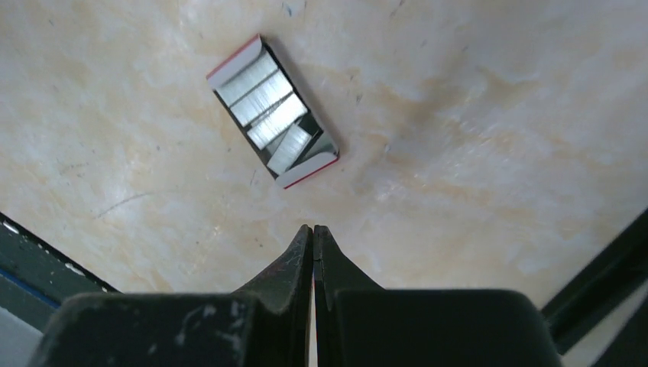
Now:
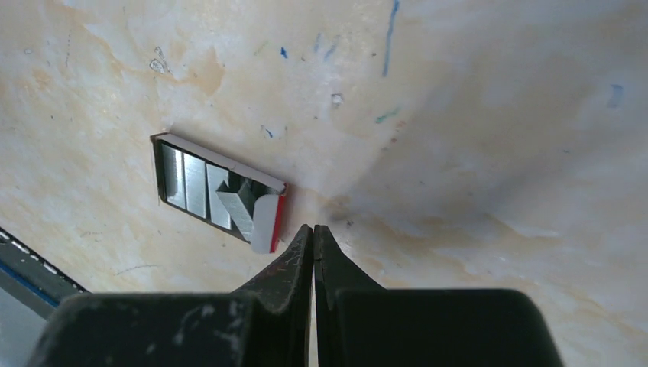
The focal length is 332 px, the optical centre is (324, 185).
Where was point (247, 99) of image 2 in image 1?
out of view
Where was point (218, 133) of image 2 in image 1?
[238, 16]
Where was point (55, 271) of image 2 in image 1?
[17, 231]
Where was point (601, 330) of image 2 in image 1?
[573, 170]
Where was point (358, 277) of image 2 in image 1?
on the gripper
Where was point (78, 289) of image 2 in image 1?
[44, 250]
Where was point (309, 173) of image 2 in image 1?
[324, 47]
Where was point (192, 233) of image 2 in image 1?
[196, 141]
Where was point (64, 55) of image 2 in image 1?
out of view
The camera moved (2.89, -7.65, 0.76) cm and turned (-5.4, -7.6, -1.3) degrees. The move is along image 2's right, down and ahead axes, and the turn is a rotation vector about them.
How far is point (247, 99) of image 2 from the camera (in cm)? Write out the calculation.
Same point in image 1: out of view, so can't triangulate
Depth by eye ≈ 13.6 cm
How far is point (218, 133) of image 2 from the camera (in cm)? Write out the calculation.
Same point in image 1: (238, 16)
Lens distortion: small
Corrected for the turn = (238, 16) rotated by (5.4, 7.6, 1.3) degrees = (285, -22)
Parallax in y = -22 - 133 = -155 px
Pixels from centre = -22 - 185 = -207 px
Depth = (focal length × move down - pixels from centre × move ahead) / parallax = (332 × (-7.65) - (-207) × 0.76) / (-155) = (-2539.8 - (-157.32)) / (-155) = -2382.48 / (-155) = 15.4 cm
